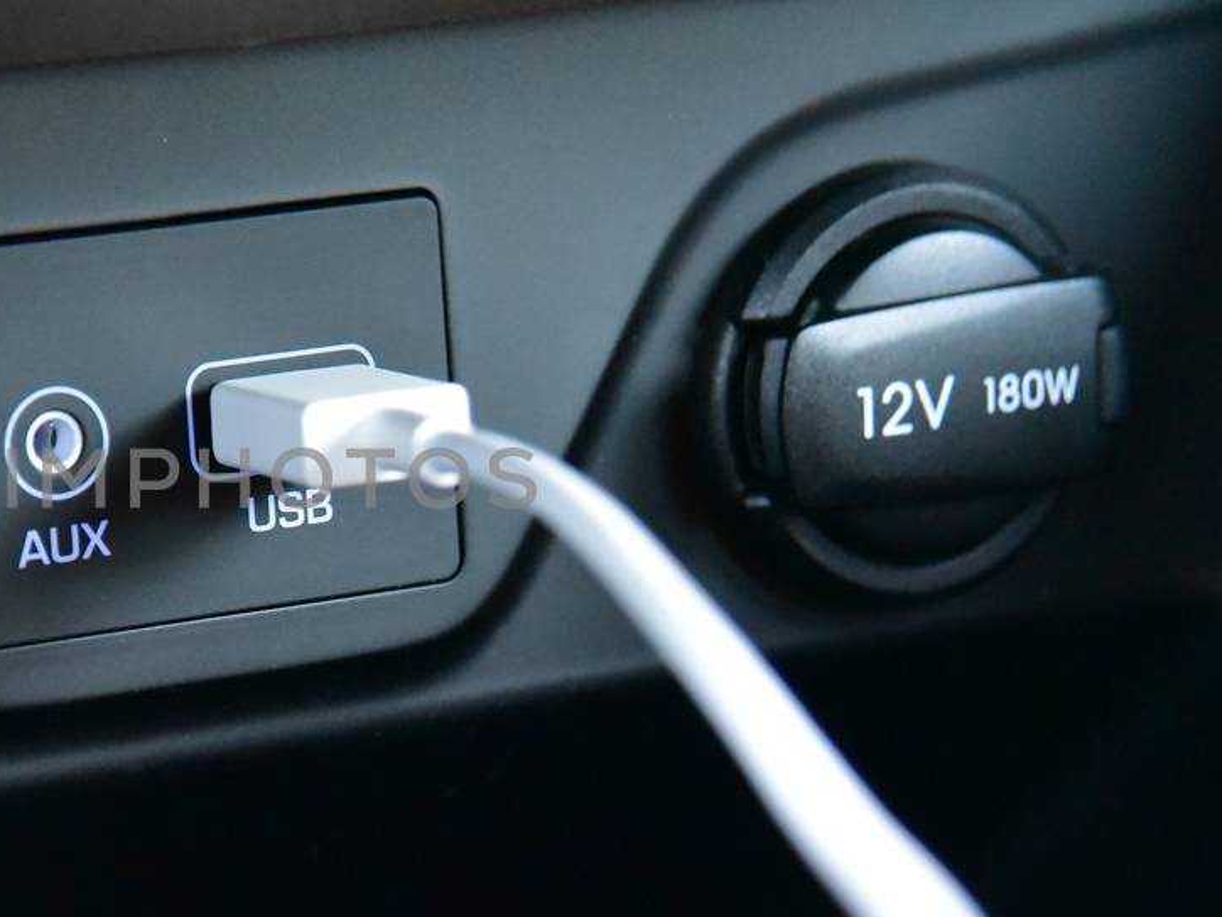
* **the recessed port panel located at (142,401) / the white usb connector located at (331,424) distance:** 0.020 m
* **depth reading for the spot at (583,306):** 0.312 m
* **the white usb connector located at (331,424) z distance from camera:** 0.285 m
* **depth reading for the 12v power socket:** 0.317 m
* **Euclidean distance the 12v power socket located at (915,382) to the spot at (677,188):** 0.027 m
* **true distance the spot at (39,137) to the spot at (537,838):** 0.086 m
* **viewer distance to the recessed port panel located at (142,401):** 0.299 m
